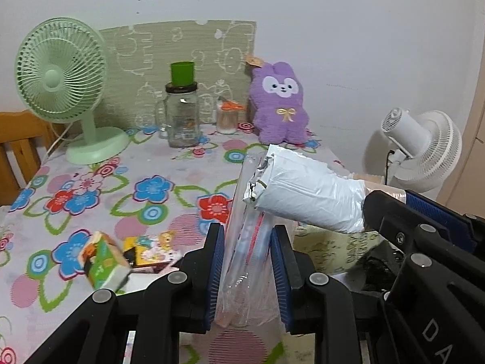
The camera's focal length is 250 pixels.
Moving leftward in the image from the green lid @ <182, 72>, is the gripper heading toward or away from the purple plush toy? away from
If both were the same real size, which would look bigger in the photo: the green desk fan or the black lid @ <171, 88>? the green desk fan
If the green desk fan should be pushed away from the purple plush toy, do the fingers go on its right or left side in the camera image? right
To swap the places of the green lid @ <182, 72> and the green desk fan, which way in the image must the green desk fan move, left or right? right
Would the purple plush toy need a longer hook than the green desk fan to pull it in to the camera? yes
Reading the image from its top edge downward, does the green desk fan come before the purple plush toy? yes
